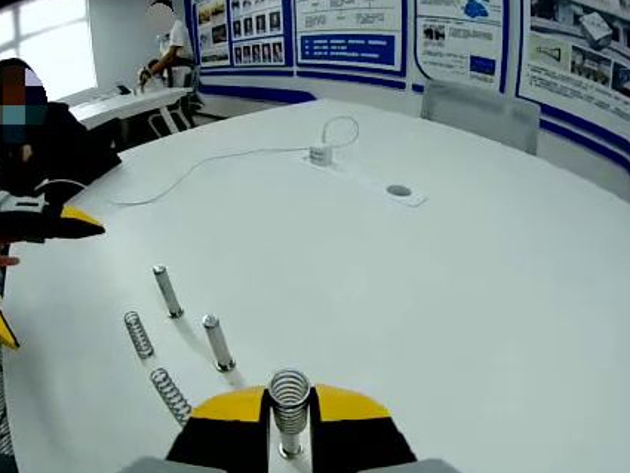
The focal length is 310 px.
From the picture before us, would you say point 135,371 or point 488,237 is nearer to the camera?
point 135,371

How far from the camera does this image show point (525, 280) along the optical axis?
0.32 m

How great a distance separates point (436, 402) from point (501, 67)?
6.802ft

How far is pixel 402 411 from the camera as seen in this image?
0.656 ft

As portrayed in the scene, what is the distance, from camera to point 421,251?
36.4 cm

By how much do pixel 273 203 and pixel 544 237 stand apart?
1.402 feet

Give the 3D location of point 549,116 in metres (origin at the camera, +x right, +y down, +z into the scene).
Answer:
(1.462, -0.738, 1.428)

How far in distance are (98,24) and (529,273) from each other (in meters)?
4.99

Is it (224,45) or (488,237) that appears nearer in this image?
(488,237)

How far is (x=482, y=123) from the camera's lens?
0.88m

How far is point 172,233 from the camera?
1.290 feet

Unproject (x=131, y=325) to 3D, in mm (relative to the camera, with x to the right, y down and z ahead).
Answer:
(-171, 84, 248)

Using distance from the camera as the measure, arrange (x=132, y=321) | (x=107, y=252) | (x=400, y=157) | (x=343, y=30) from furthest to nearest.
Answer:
(x=343, y=30), (x=400, y=157), (x=107, y=252), (x=132, y=321)

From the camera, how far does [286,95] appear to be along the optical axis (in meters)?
3.02

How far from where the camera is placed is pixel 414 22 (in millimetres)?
1749

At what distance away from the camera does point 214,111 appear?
4.20 metres

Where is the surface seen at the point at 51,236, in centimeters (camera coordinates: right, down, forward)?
(-24.2, -0.1, 21.3)

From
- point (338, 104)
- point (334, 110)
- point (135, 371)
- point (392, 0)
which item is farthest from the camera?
point (392, 0)

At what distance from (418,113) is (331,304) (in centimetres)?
221.4

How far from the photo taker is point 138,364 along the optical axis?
8.83 inches

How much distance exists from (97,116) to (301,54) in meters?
1.89

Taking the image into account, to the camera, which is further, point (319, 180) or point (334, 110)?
point (334, 110)

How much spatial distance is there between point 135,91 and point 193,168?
2.86 metres
